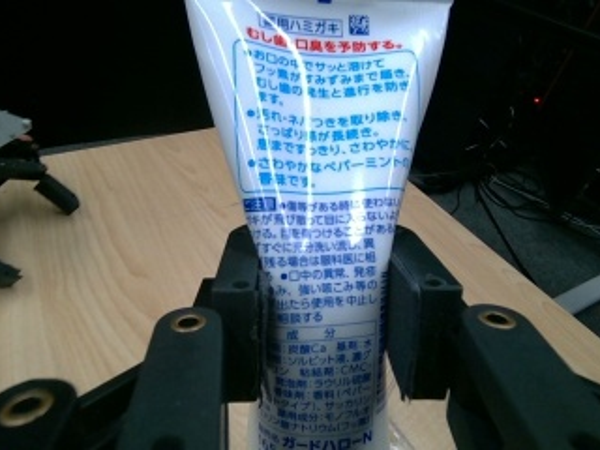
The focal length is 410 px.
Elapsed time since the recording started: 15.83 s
how far away is the white toothpaste tube near (321, 188) from the camera in this shot
Answer in millimeters.
Approximately 83 mm.
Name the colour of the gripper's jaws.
The gripper's jaws are black.
How much distance separates the camera from the spot at pixel (561, 72)? Answer in millimeters.
Approximately 1676 mm.
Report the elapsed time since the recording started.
The elapsed time is 15.83 s.
Estimate, in the real 3D scene, the distance from the spot at pixel (150, 113) to the white toothpaste tube near (321, 188). Answer in millimeters.
Approximately 752 mm.
Could you estimate how far the spot at pixel (150, 113) is from the camera? Answer in millimeters.
Approximately 749 mm.
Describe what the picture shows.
A black gripper holds a white tube with blue and red Japanese text above a light wooden table, with a dark background and cables behind it.
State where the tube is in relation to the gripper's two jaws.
Between the two jaws.
